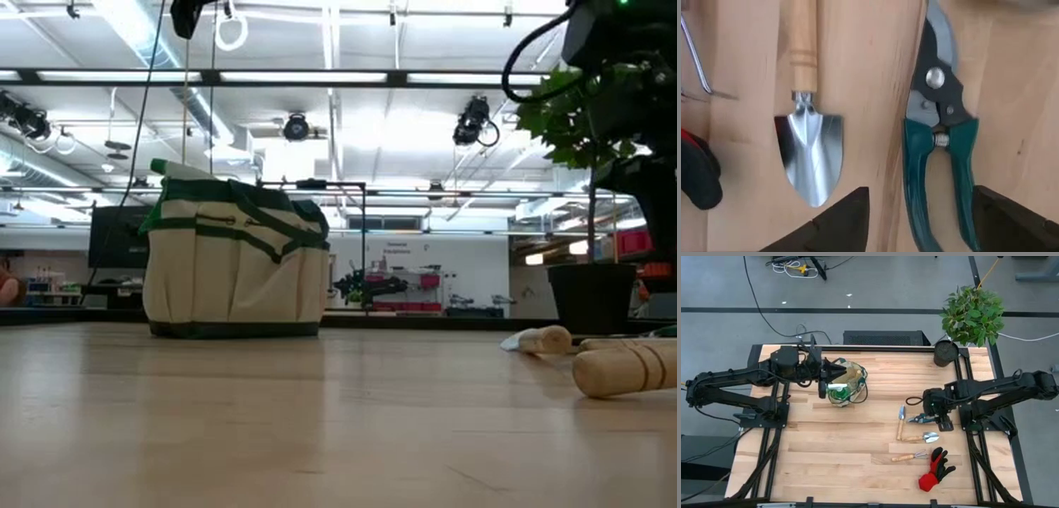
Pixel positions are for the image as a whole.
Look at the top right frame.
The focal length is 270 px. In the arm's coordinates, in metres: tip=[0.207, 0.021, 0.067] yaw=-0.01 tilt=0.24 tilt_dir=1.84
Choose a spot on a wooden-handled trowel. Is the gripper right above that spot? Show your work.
Wooden-handled trowel: pixel (809, 125)
Spot straight below the gripper: (920, 168)
Error right in the picture ≈ -0.074 m
Error up in the picture ≈ 0.026 m
Picture right, in the arm's axes = (cos(yaw), sin(yaw)) = (cos(-0.01), sin(-0.01)) = (1.000, -0.010)
Picture up, in the arm's axes = (-sin(yaw), cos(yaw)) = (0.010, 1.000)
Move = error right × picture right + error up × picture up = -0.074 × (1.000, -0.010) + 0.026 × (0.010, 1.000) = (-0.074, 0.027) m
Goal = tip + move = (0.207, 0.021) + (-0.074, 0.027) = (0.133, 0.048) m
Length of the move = √((-0.074)² + 0.027²) = 0.079 m
Lined up (within 0.02 m)? 0.079 ≥ 0.02, so no
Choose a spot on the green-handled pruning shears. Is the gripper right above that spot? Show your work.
Green-handled pruning shears: pixel (963, 154)
Spot straight below the gripper: (920, 168)
Error right in the picture ≈ 0.028 m
Error up in the picture ≈ 0.008 m
Picture right, in the arm's axes = (cos(yaw), sin(yaw)) = (cos(-0.01), sin(-0.01)) = (1.000, -0.010)
Picture up, in the arm's axes = (-sin(yaw), cos(yaw)) = (0.010, 1.000)
Move = error right × picture right + error up × picture up = 0.028 × (1.000, -0.010) + 0.008 × (0.010, 1.000) = (0.028, 0.008) m
Goal = tip + move = (0.207, 0.021) + (0.028, 0.008) = (0.235, 0.029) m
Length of the move = √(0.028² + 0.008²) = 0.029 m
Lined up (within 0.02 m)? 0.029 ≥ 0.02, so no
